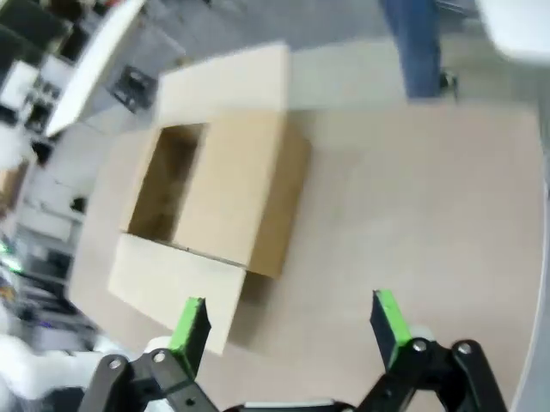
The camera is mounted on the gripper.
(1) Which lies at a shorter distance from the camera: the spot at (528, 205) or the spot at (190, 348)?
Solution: The spot at (190, 348)
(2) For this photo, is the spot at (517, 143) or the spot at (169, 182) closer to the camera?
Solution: The spot at (517, 143)
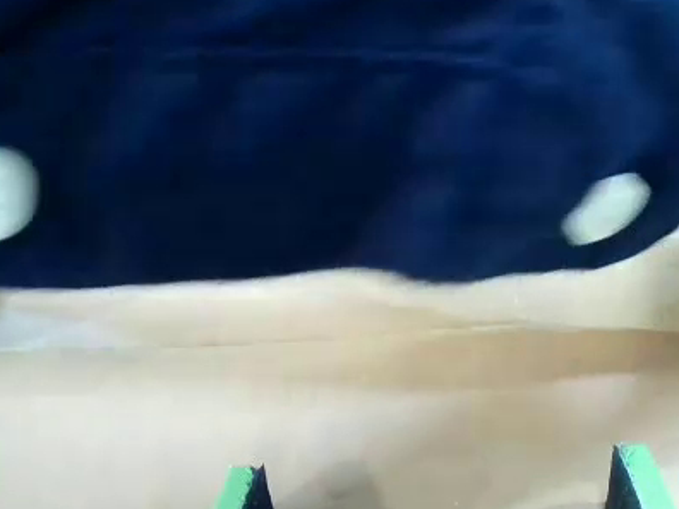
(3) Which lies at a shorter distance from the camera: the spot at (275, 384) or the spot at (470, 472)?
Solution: The spot at (470, 472)
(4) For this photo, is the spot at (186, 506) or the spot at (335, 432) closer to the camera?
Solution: The spot at (186, 506)
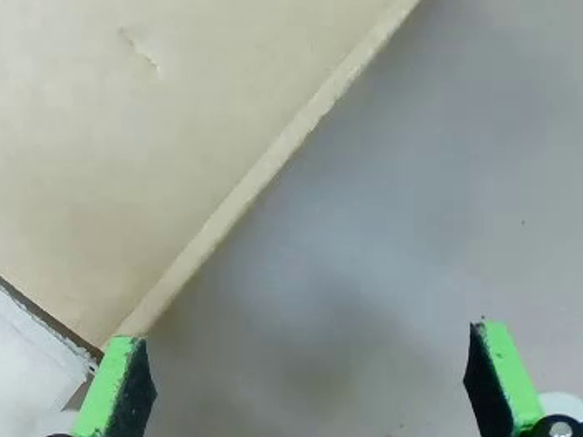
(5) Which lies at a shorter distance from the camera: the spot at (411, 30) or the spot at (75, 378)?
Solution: The spot at (75, 378)
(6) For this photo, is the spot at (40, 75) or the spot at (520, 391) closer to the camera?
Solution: The spot at (520, 391)
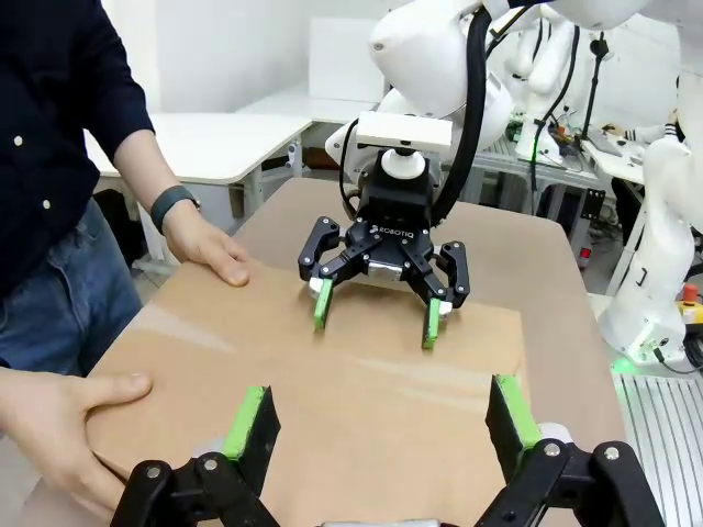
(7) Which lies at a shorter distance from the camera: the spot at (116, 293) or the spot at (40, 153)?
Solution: The spot at (40, 153)
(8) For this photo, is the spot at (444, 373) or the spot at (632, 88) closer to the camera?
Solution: The spot at (444, 373)
